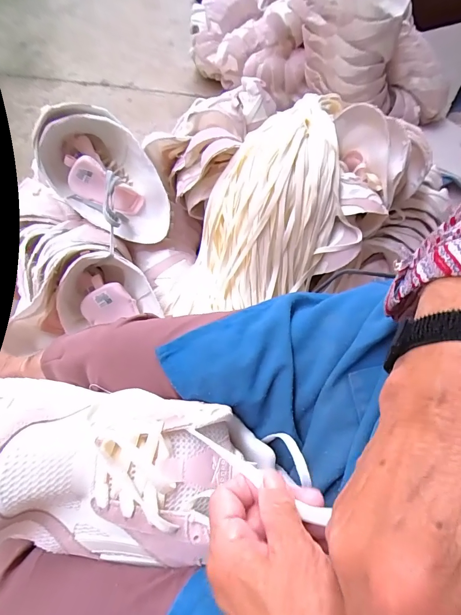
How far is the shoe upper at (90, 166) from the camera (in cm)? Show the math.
Endpoints: (39, 115), (169, 228)
Actual size ≈ 29.5 cm
Size in pixels = sqrt((169 - 39)^2 + (228 - 115)^2) = 172 px
Focal length ≈ 350 px
Depth = focal length * actual size / size in pixels = 350 * 29.5 / 172 = 60.0 cm
